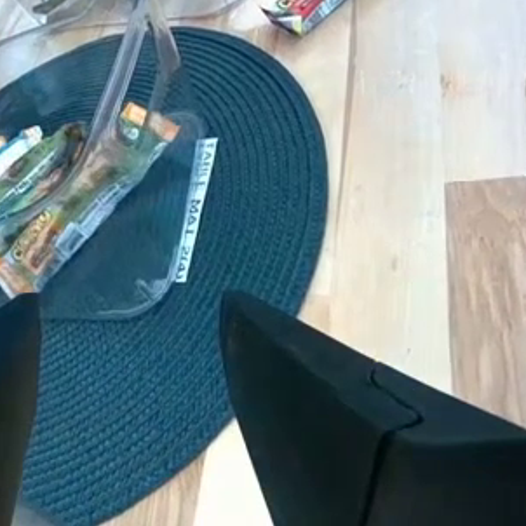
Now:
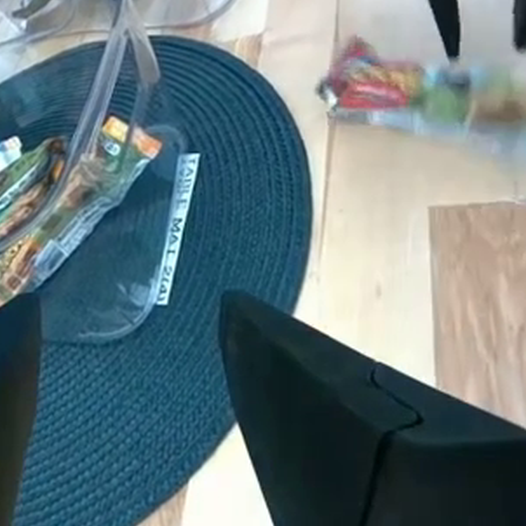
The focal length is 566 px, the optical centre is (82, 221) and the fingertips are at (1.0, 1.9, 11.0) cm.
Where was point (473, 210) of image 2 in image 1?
[488, 185]
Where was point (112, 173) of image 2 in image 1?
[131, 156]
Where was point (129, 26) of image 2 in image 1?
[149, 11]
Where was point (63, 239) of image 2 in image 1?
[83, 221]
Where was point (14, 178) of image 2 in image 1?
[34, 162]
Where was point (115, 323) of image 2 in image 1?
[135, 300]
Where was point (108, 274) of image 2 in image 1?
[128, 253]
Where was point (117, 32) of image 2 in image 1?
[136, 17]
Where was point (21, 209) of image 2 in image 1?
[42, 193]
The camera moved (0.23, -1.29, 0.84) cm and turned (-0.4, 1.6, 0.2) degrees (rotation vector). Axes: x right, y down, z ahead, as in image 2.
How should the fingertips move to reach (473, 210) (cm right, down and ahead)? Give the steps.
In image 1: (488, 185)
Lens distortion: small
With the camera's turn undone = (488, 185) rotated by (0.4, -1.6, -0.2) degrees = (465, 180)
Parallax in y = 180 − 210 = -30 px
Pixels from centre = 180 − 221 = -41 px
Depth = (focal length × move down − pixels from centre × move ahead) ÷ parallax = (566 × (-1.29) − (-41) × 0.84) ÷ (-30) = (-730.14 − (-34.44)) ÷ (-30) = -695.7 ÷ (-30) = 23.2 cm
Right of the camera ≈ 16.2 cm
Down from the camera ≈ -0.5 cm
From the fingertips = (right, down, depth) − fingertips = (16.2, -0.5, 23.2) − (1.0, 1.9, 11.0) = (15.2, -2.4, 12.2) cm
Would the fingertips close on that exact spot? no
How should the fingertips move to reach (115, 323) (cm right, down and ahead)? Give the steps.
In image 1: (135, 300)
Lens distortion: small
With the camera's turn undone = (135, 300) rotated by (0.4, -1.6, -0.2) degrees = (119, 296)
Parallax in y = 296 − 323 = -27 px
Pixels from centre = 296 − 221 = 75 px
Depth = (focal length × move down − pixels from centre × move ahead) ÷ parallax = (566 × (-1.29) − 75 × 0.84) ÷ (-27) = (-730.14 − 63) ÷ (-27) = -793.14 ÷ (-27) = 29.4 cm
Right of the camera = (x − centre x) × depth ÷ focal length = (115 − 82) × 29.4 ÷ 566 = 1.7 cm
Down from the camera = (y − centre y) × depth ÷ focal length = (323 − 221) × 29.4 ÷ 566 = 5.3 cm
From the fingertips = (right, down, depth) − fingertips = (1.7, 5.3, 29.4) − (1.0, 1.9, 11.0) = (0.7, 3.4, 18.4) cm
Would the fingertips close on that exact spot? no
